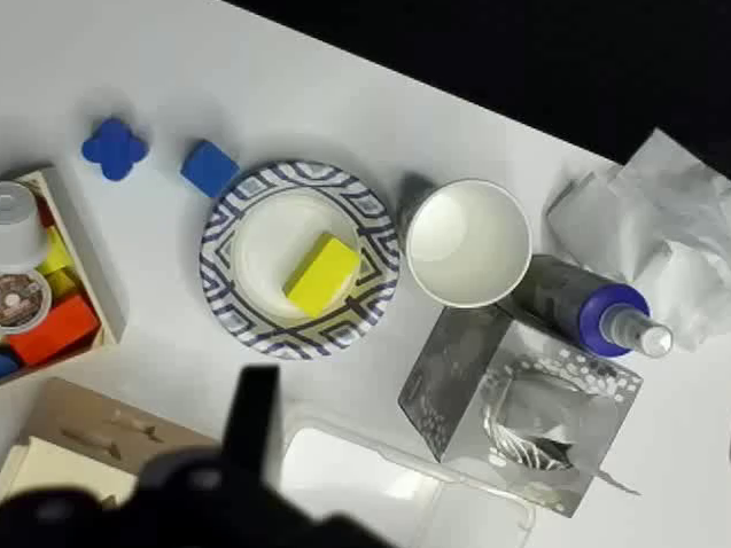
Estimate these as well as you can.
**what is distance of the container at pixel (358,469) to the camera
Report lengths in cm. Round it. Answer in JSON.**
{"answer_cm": 71}

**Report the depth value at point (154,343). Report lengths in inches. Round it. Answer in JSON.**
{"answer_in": 26}

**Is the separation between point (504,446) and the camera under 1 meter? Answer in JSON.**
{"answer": true}

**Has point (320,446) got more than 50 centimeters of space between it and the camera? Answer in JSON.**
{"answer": true}

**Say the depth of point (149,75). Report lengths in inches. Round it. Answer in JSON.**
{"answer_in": 25}

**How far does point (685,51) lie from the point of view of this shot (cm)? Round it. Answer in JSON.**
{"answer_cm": 142}

